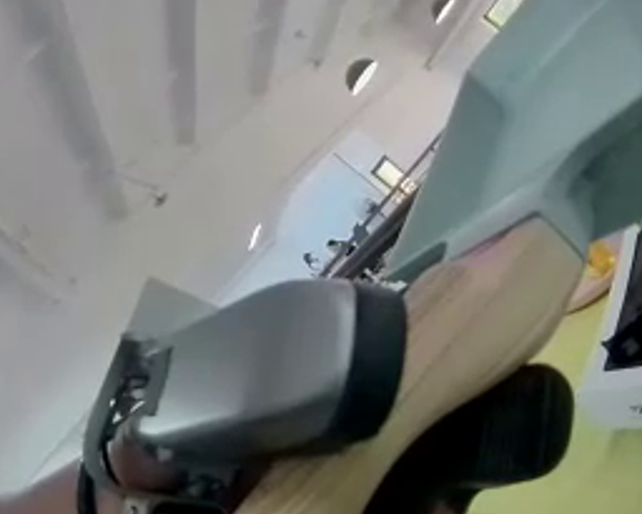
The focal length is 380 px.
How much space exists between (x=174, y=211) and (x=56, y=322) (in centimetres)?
223.0

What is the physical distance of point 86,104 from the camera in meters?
3.02

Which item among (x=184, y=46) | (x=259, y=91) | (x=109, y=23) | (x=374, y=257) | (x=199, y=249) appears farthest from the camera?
(x=259, y=91)

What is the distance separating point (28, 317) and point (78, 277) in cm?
86.7

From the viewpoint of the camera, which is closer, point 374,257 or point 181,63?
point 374,257

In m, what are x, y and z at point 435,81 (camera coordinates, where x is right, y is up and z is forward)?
(2.319, 3.501, 7.677)

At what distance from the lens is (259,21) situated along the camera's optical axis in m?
5.08

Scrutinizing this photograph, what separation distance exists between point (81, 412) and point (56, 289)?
1639 millimetres

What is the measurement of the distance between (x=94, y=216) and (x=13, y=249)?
1.46 m

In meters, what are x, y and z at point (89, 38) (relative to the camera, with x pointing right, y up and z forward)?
(-1.873, 2.030, 2.834)

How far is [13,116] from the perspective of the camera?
2.44 meters

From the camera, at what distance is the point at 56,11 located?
2.17m

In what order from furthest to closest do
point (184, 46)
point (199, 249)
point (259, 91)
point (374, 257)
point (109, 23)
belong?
point (259, 91), point (199, 249), point (184, 46), point (109, 23), point (374, 257)

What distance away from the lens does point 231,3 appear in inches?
167.99

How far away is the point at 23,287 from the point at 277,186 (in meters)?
3.79

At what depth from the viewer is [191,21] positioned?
3.76 m

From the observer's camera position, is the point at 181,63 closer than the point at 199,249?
Yes

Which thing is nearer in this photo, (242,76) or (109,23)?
(109,23)

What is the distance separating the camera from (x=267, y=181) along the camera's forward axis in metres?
5.82

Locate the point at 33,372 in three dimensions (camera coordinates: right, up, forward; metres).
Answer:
(-3.618, -1.337, 3.758)

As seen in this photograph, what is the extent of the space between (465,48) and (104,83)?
265.93 inches

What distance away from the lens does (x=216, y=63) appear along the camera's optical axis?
4.82m

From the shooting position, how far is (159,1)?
3338 mm
